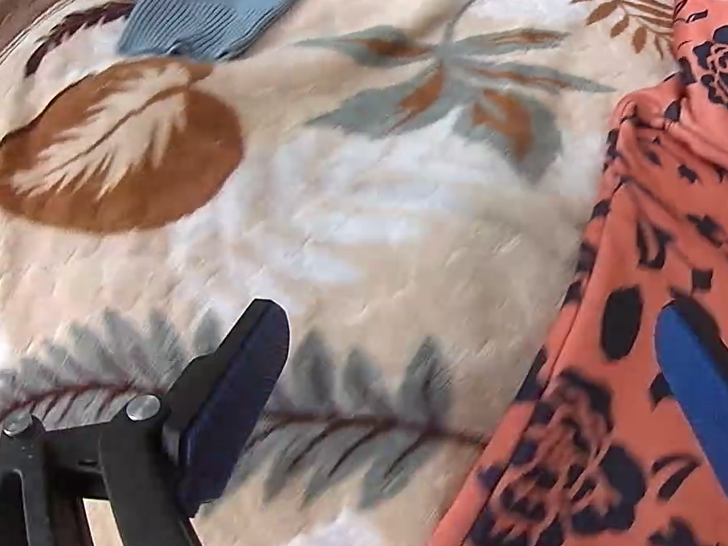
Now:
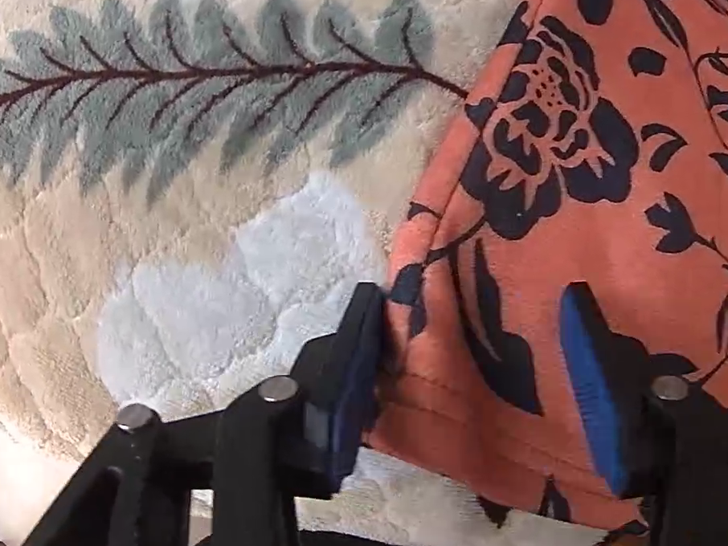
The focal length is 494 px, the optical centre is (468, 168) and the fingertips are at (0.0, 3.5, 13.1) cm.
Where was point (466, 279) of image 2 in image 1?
out of view
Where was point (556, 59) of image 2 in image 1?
[569, 416]
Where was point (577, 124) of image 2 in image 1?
[586, 472]
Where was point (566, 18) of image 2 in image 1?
[586, 364]
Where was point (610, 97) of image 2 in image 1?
[622, 440]
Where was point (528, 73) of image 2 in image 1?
[539, 437]
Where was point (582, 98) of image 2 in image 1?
[594, 446]
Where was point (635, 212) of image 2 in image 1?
[638, 538]
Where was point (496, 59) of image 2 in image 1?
[509, 423]
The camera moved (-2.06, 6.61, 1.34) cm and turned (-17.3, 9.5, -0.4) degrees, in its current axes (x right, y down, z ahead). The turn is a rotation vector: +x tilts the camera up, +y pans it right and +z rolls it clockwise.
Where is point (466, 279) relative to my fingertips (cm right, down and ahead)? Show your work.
In image 1: out of view, so can't triangulate
Estimated depth ≈ 12.2 cm
Right of the camera = (x − centre x) × depth ÷ focal length = (466 − 468) × 12.2 ÷ 494 = 0.0 cm
Down from the camera = (y − centre y) × depth ÷ focal length = (279 − 168) × 12.2 ÷ 494 = 2.7 cm
From the fingertips = (right, down, depth) − fingertips = (0.0, 2.7, 12.2) − (0.0, 3.5, 13.1) = (0.0, -0.8, -0.9) cm
Between the fingers? yes
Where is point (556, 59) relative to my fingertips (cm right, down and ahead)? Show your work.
In image 1: (569, 416)
Lens distortion: too large to triangulate
Estimated depth ≈ 14.8 cm
Right of the camera = (x − centre x) × depth ÷ focal length = (556 − 468) × 14.8 ÷ 494 = 2.6 cm
Down from the camera = (y − centre y) × depth ÷ focal length = (59 − 168) × 14.8 ÷ 494 = -3.3 cm
From the fingertips = (right, down, depth) − fingertips = (2.6, -3.3, 14.8) − (0.0, 3.5, 13.1) = (2.6, -6.8, 1.7) cm
Between the fingers? no
